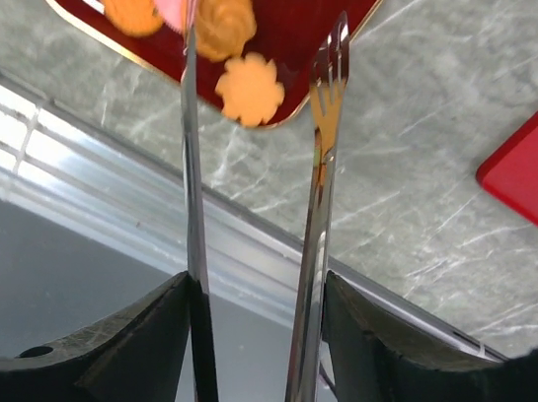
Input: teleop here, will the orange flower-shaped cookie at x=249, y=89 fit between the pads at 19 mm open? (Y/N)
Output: N.
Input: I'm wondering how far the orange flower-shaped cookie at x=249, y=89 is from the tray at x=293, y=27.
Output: About 46 mm.
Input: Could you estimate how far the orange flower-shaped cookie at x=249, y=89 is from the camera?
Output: About 241 mm.
